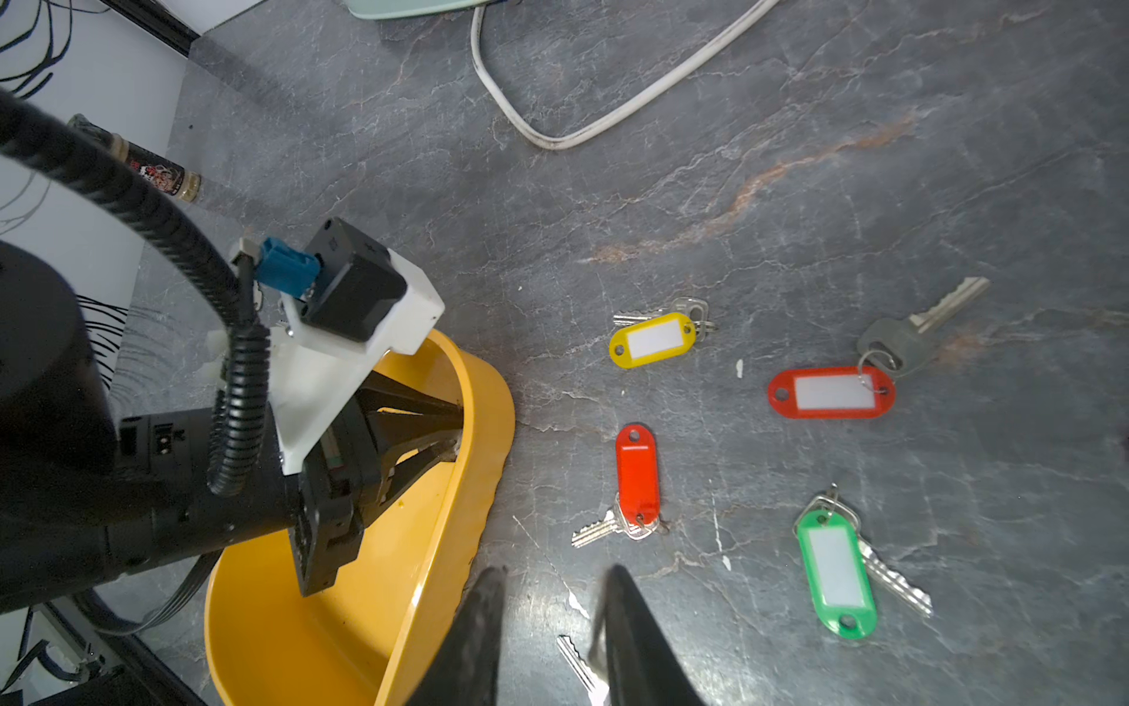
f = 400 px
the red tag at (825, 393) - width: 2.2 centimetres
straight-line distance the red tag at (825, 393) to the red-tagged key at (637, 452): 9.4 centimetres
the red tag at (825, 393) distance from viewpoint: 18.5 centimetres
